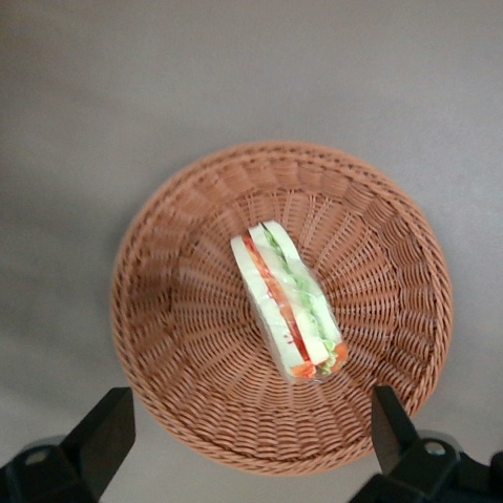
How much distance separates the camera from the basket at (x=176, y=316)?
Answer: 15.5 in
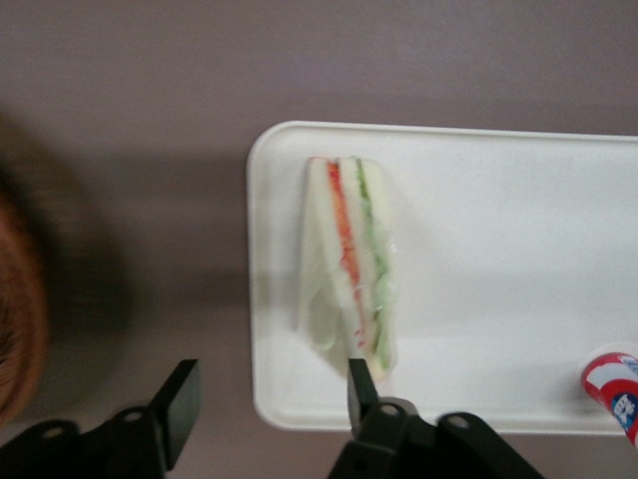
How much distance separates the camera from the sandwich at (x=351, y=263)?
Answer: 9.7 in
